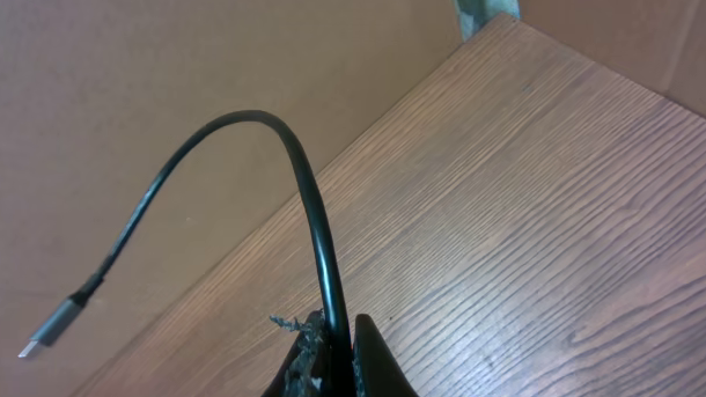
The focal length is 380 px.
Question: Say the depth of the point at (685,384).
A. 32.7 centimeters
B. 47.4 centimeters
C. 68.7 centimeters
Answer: A

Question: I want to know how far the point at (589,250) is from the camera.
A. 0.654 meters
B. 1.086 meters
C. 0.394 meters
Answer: C

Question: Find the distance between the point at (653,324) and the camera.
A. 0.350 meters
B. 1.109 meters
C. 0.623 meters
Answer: A

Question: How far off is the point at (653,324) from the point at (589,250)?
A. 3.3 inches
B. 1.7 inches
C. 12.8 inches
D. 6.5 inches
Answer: A

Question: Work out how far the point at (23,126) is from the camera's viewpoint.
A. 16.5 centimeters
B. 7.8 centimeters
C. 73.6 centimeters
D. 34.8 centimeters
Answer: D

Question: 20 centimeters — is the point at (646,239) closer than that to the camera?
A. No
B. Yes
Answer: A

